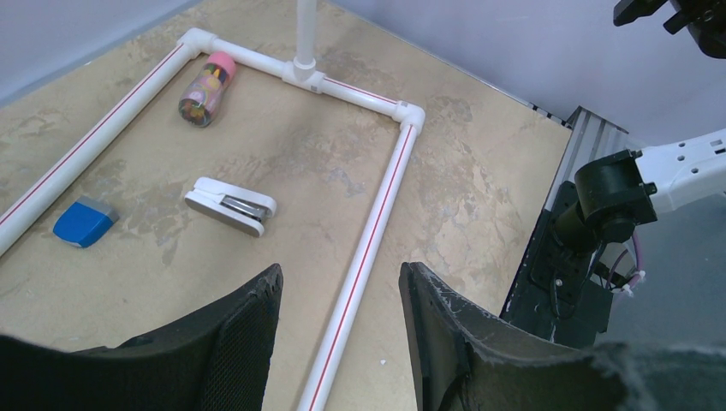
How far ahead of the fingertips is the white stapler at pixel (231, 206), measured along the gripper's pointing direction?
About 21.7 cm
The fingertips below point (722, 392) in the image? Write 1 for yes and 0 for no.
0
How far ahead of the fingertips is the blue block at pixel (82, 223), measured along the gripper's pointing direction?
About 18.1 cm
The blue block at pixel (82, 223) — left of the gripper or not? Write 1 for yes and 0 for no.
1
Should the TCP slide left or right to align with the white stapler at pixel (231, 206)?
Left
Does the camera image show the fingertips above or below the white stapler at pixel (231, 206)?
Below
